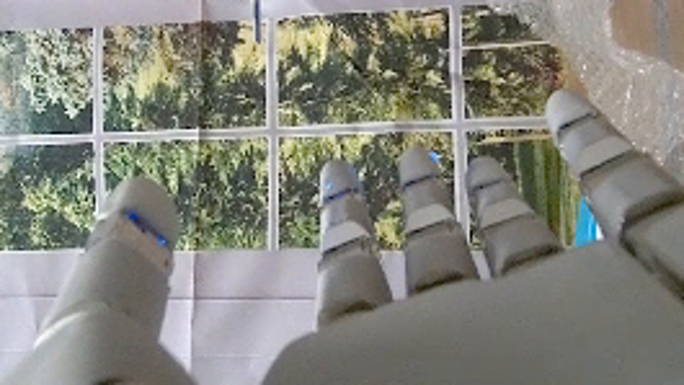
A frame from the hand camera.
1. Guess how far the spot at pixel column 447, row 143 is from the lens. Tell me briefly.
I'd estimate 58.1 centimeters.
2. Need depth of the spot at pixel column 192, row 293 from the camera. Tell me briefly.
Estimated at 62.1 centimeters.
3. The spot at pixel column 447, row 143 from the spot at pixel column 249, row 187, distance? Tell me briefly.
They're about 21.2 centimeters apart.
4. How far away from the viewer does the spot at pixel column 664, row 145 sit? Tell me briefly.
I'd estimate 29.3 centimeters.
